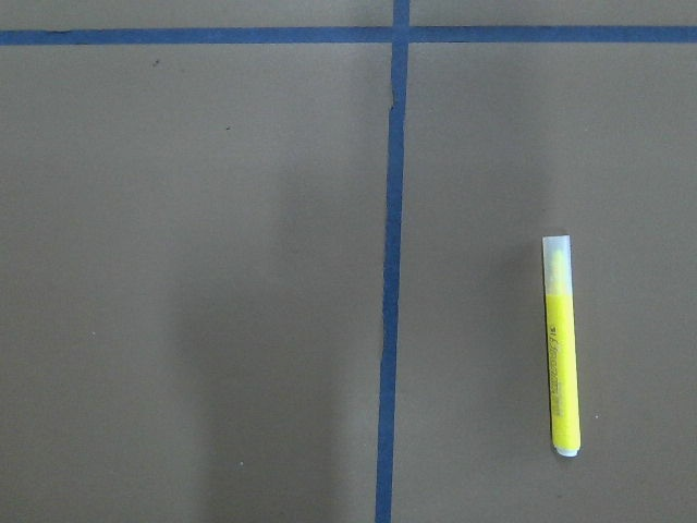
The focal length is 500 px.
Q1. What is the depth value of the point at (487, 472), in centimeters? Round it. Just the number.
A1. 32

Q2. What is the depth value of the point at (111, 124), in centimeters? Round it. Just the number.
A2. 34

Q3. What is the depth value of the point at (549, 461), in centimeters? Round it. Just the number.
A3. 32

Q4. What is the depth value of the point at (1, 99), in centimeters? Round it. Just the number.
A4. 34

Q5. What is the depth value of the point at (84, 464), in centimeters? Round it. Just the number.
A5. 34

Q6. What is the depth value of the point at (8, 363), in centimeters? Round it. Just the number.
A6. 34

